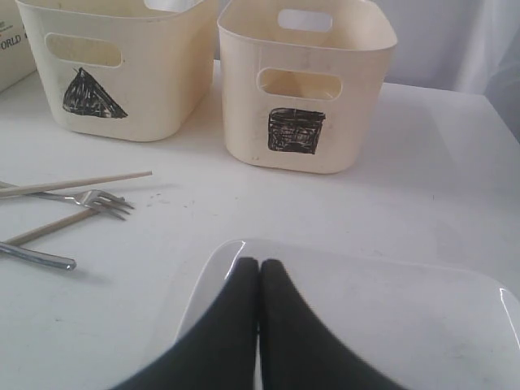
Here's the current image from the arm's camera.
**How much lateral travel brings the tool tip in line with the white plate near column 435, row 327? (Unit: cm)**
right by 13.6 cm

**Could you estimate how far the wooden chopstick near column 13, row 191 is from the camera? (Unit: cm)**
39.9 cm

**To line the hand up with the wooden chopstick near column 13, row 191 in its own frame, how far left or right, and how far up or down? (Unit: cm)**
left by 23.9 cm; down by 8.1 cm

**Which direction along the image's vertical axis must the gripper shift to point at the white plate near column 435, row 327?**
down

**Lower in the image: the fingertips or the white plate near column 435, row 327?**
the white plate near column 435, row 327

